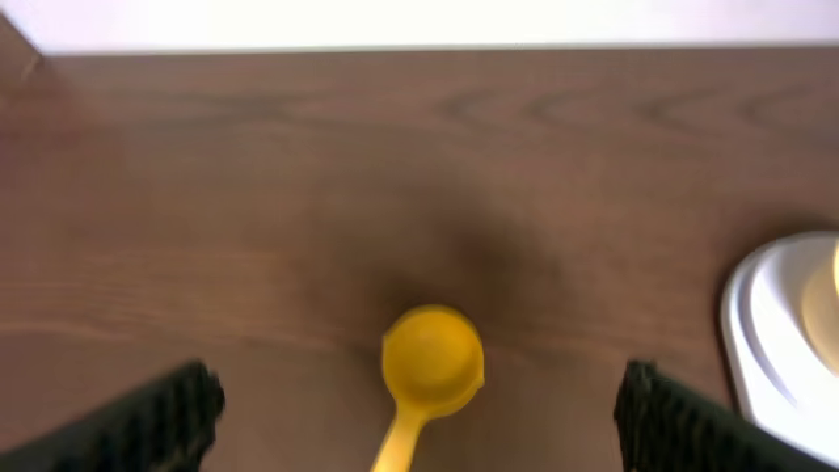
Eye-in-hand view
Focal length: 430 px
<question>What sign is the scale at column 784, row 380's horizontal offset from centre if rightward counts as positive, positive or negative? Answer in JSON.</question>
<answer>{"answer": "positive"}</answer>
<question>Taking x to grow rightward, would the offset dx = x_centre - x_object for the scale at column 784, row 380 be negative or positive? Answer in JSON.</question>
<answer>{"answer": "negative"}</answer>
